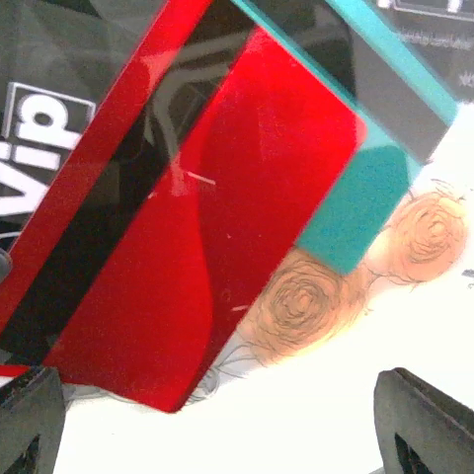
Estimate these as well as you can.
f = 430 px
To get the teal card located at (355, 197) out of the picture by the shortest sideways route, do I slide it left or right? Answer: right
To tow the teal card located at (355, 197) over to the glossy red card located at (206, 227), which way should the robot drag it, left or right? Answer: left
